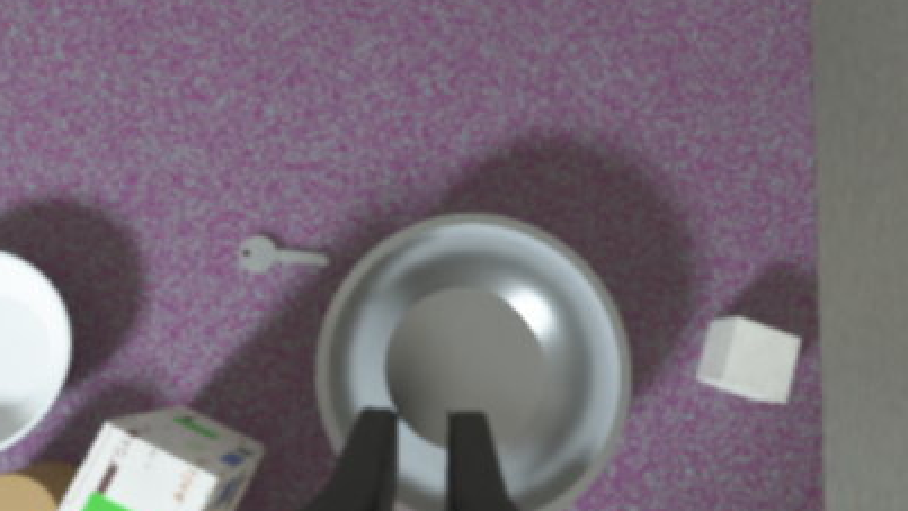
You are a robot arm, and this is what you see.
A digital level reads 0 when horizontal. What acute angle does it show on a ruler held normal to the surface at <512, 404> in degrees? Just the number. 90
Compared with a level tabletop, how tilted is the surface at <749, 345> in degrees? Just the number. 0
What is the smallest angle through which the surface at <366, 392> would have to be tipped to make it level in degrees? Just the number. 44
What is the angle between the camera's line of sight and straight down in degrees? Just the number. 9
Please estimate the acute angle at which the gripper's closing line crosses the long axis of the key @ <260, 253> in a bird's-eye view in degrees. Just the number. 13
